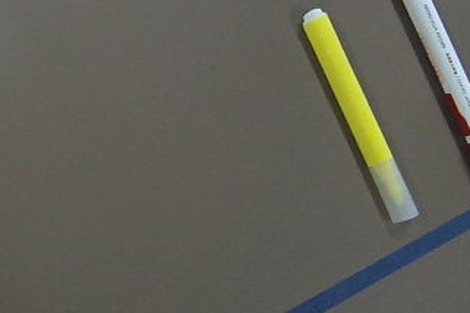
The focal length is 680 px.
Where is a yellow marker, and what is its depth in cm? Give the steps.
Position in the image: (377, 154)
Edges: (310, 11), (406, 219)
Apparent size = √((406 − 310)² + (219 − 11)²) = 229 px
True size ≈ 13.4 cm
Depth = focal length × true size / apparent size = 680 × 13.4 / 229 = 39.8 cm
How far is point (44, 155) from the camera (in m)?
0.37
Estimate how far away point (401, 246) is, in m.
0.40
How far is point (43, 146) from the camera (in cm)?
37.2
